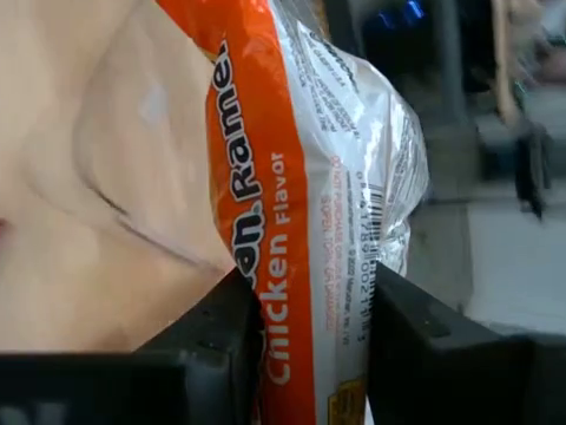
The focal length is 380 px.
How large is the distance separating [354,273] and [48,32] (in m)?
0.303

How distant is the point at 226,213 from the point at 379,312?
38 mm

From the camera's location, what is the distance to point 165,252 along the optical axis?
0.346 m

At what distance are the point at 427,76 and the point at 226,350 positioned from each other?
3370 millimetres

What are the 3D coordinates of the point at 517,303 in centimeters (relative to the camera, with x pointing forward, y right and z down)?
(389.6, 232.7, 91.1)

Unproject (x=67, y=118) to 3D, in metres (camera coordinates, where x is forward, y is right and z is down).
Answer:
(0.278, -0.162, -0.071)

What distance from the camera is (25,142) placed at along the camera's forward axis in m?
0.254

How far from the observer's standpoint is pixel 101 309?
296 millimetres

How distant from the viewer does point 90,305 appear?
11.34 inches

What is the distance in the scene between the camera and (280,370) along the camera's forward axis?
77 millimetres

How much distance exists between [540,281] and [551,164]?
4.593ft

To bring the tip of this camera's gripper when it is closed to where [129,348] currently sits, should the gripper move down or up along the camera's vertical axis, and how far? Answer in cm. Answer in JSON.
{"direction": "down", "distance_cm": 9.6}

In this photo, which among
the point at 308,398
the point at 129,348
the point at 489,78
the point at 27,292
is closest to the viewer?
the point at 308,398

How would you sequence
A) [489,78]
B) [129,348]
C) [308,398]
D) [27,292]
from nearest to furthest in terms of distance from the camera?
[308,398] < [27,292] < [129,348] < [489,78]

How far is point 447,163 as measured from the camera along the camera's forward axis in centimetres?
369.2

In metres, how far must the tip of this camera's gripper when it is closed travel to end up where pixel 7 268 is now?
0.232

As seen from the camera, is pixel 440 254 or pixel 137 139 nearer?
pixel 137 139

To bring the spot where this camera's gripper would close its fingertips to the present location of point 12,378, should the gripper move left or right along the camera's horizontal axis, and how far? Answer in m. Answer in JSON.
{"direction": "left", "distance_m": 0.029}

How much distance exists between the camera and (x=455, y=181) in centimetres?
384.3

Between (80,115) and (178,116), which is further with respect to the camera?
(178,116)

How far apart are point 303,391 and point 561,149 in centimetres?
351.9

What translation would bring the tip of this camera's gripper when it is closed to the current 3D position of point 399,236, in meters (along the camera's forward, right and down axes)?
(0.005, 0.029, -0.012)

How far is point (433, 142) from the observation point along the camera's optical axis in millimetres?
3550

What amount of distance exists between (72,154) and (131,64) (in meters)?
0.098

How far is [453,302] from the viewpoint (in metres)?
3.890

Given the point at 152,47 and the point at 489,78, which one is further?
the point at 489,78

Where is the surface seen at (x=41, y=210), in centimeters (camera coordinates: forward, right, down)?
(26.2, -17.2, -0.1)
